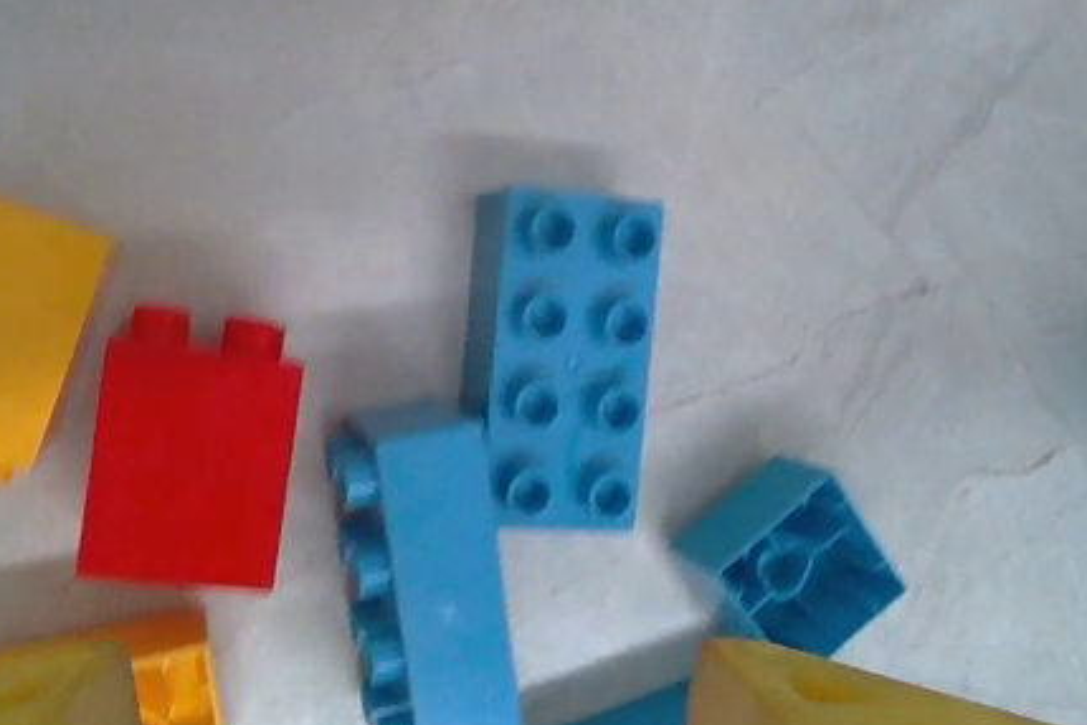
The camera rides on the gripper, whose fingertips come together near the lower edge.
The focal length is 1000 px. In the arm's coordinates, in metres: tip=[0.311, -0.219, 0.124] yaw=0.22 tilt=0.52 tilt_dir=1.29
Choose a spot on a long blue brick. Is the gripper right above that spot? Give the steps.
Long blue brick: pixel (432, 596)
Where the gripper would land: (293, 534)
Gap right in the image: about 0.023 m
Gap up in the image: about -0.012 m
Image right, in the arm's axes = (cos(yaw), sin(yaw)) = (cos(0.22), sin(0.22)) = (0.976, 0.218)
Image up, in the arm's axes = (-sin(yaw), cos(yaw)) = (-0.218, 0.976)
Move = gap right * image right + gap up * image up = 0.023 * (0.976, 0.218) + (-0.012) * (-0.218, 0.976) = (0.025, -0.007) m
Goal = tip + move = (0.311, -0.219) + (0.025, -0.007) = (0.336, -0.226) m
Distance to move = sqrt(0.025^2 + (-0.007)^2) = 0.026 m
Lined up (within 0.02 m)? 0.026 >= 0.02, so no
